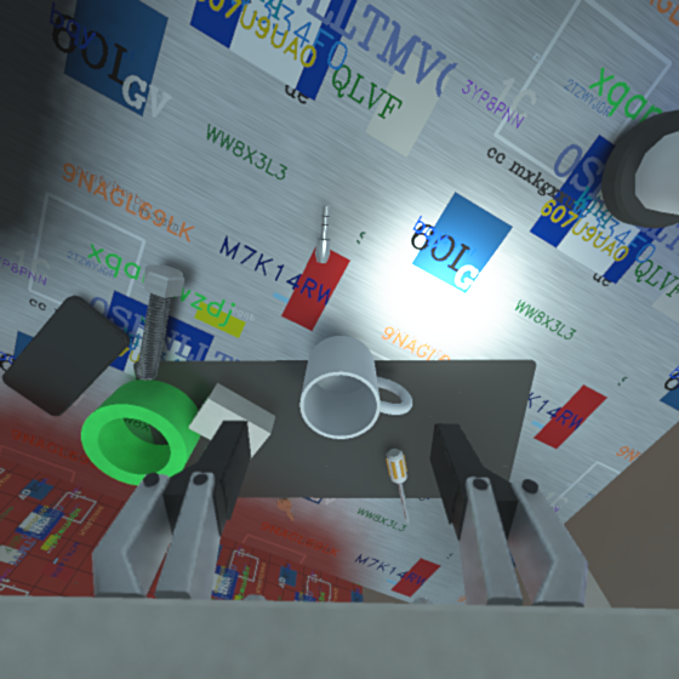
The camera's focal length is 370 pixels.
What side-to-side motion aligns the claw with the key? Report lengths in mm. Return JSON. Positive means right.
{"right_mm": -74}
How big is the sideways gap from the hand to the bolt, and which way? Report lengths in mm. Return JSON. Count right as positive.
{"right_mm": -165}
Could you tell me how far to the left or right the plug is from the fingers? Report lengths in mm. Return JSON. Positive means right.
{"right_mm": -18}
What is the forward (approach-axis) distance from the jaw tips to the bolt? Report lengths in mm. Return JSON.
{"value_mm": 207}
